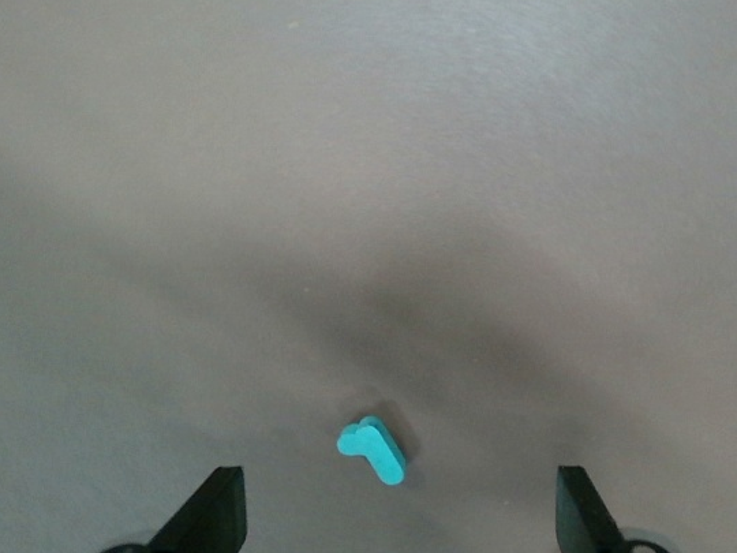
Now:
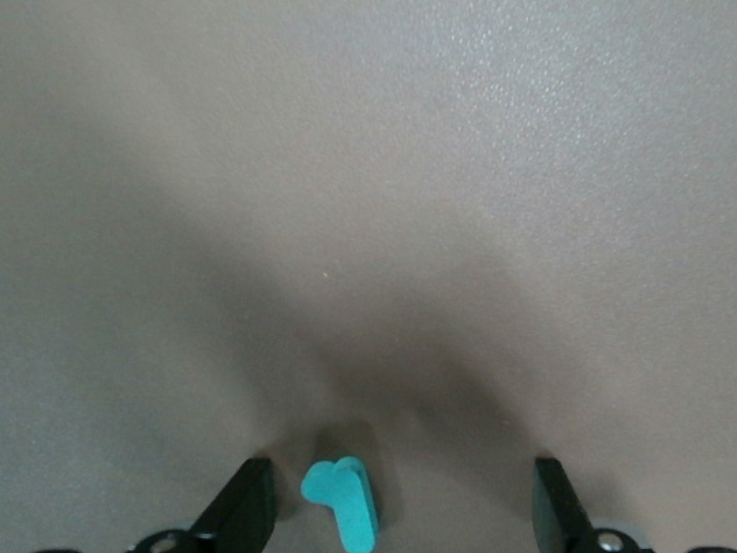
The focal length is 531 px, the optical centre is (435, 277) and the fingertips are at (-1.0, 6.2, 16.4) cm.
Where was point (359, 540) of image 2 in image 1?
[391, 473]
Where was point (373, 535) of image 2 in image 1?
[401, 469]
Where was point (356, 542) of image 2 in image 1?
[389, 475]
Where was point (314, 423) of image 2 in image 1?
[335, 397]
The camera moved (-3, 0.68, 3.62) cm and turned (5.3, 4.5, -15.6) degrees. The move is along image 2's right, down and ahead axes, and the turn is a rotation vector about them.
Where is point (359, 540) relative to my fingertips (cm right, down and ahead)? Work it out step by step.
Same point in image 1: (391, 473)
Lens distortion: small
Corrected for the turn = (391, 473) rotated by (-5.3, -4.5, 15.6) degrees = (286, 507)
Disparity in x = 286 - 359 = -73 px
Pixels from centre = 286 - 435 = -149 px
Depth = (focal length * move right - pixels from centre * move ahead) / disparity = (531 * (-3) - (-149) * 3.62) / (-73) = (-1593 - (-539.38)) / (-73) = -1053.62 / (-73) = 14.4 cm
Right of the camera = (x - centre x) * depth / focal length = (359 - 435) * 14.4 / 531 = -2.1 cm
Down from the camera = (y - centre y) * depth / focal length = (540 - 277) * 14.4 / 531 = 7.1 cm
From the fingertips = (right, down, depth) - fingertips = (-2.1, 7.1, 14.4) - (-1.0, 6.2, 16.4) = (-1.1, 0.9, -2.0) cm
Between the fingers? yes
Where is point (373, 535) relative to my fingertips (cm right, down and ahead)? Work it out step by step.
Same point in image 1: (401, 469)
Lens distortion: small
Corrected for the turn = (401, 469) rotated by (-5.3, -4.5, 15.6) degrees = (297, 506)
Disparity in x = 297 - 373 = -76 px
Pixels from centre = 297 - 435 = -138 px
Depth = (focal length * move right - pixels from centre * move ahead) / disparity = (531 * (-3) - (-138) * 3.62) / (-76) = (-1593 - (-499.56)) / (-76) = -1093.44 / (-76) = 14.4 cm
Right of the camera = (x - centre x) * depth / focal length = (373 - 435) * 14.4 / 531 = -1.7 cm
Down from the camera = (y - centre y) * depth / focal length = (535 - 277) * 14.4 / 531 = 7.0 cm
From the fingertips = (right, down, depth) - fingertips = (-1.7, 7.0, 14.4) - (-1.0, 6.2, 16.4) = (-0.7, 0.8, -2.0) cm
Between the fingers? yes
